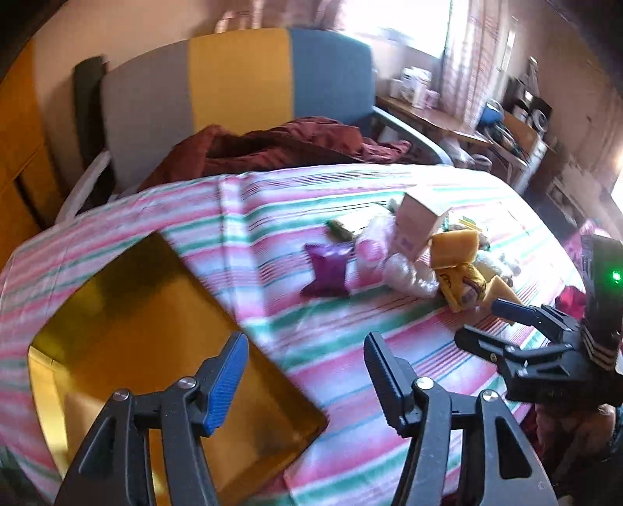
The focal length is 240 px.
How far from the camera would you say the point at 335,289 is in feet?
0.874

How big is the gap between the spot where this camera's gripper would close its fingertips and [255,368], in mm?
113

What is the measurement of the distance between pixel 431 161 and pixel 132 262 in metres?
0.859

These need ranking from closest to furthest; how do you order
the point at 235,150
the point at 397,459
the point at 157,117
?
the point at 397,459
the point at 235,150
the point at 157,117

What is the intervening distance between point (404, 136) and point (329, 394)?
0.922 metres

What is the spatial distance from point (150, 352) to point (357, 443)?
228 mm

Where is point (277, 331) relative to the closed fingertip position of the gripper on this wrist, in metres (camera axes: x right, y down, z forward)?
(-0.030, 0.027, 0.113)

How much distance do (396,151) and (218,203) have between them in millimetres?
529

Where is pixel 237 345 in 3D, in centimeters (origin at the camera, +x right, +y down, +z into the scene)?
(-3.3, 3.5, 10.9)

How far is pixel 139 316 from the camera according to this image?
0.233m

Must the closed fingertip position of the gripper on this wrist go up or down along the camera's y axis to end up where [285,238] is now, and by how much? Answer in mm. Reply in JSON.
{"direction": "up", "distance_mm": 81}

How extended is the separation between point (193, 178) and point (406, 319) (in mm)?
492

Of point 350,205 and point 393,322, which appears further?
point 350,205

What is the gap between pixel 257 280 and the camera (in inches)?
11.21

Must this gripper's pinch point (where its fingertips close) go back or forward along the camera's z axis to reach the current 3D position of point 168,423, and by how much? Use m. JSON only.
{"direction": "back", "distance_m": 0.079}

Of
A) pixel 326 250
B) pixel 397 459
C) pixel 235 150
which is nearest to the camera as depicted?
pixel 397 459

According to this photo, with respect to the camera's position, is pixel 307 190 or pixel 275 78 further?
pixel 275 78

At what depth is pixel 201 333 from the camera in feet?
0.757

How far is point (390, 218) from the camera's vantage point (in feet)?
0.898

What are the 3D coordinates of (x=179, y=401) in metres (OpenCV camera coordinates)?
(-0.041, 0.042, 0.062)

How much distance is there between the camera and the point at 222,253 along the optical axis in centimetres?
29.4

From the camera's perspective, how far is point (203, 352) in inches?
8.63

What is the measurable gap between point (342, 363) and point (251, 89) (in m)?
0.903

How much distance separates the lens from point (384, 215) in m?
0.276

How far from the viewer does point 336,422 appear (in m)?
0.185

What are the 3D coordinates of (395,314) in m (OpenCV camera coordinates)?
(0.101, 0.048, 0.259)
